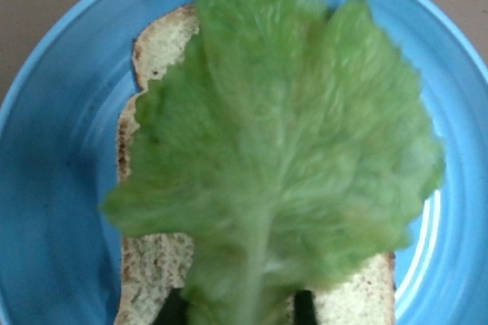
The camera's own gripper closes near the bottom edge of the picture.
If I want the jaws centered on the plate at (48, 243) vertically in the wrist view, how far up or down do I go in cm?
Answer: 3 cm up
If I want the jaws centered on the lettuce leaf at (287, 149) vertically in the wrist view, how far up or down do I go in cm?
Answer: 7 cm up
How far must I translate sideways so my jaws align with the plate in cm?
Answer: 7 cm to the left
